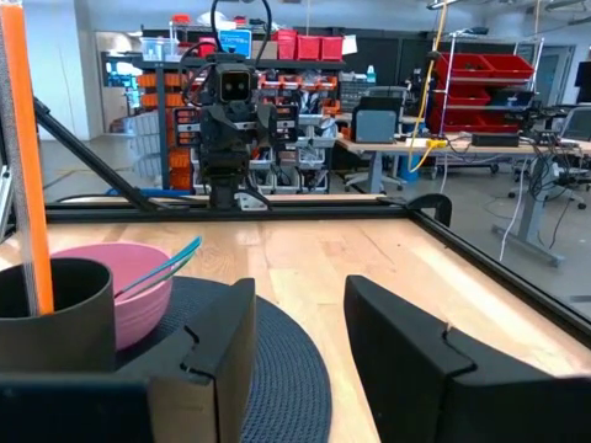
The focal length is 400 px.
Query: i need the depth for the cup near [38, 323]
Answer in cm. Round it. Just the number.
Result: 19
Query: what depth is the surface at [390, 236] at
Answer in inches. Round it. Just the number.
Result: 28
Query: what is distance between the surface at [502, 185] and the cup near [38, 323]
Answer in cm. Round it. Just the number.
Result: 532
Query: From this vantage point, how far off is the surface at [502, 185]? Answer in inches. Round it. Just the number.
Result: 191
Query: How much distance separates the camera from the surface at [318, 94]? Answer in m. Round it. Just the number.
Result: 2.32
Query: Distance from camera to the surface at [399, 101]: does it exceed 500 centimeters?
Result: no
